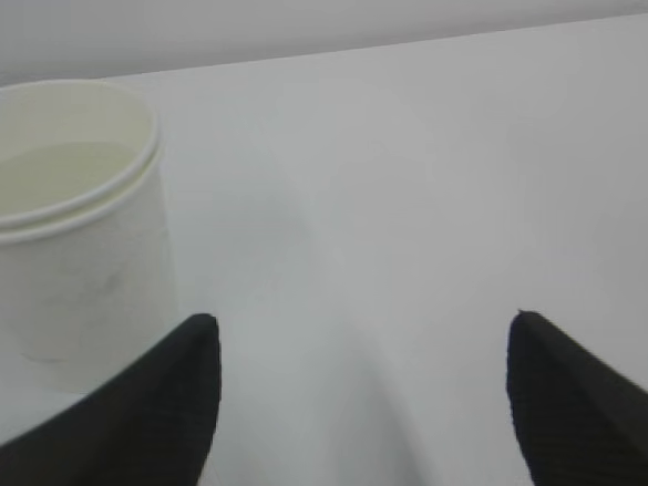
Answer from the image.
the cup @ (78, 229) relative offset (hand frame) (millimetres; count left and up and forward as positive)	(+74, +17, +29)
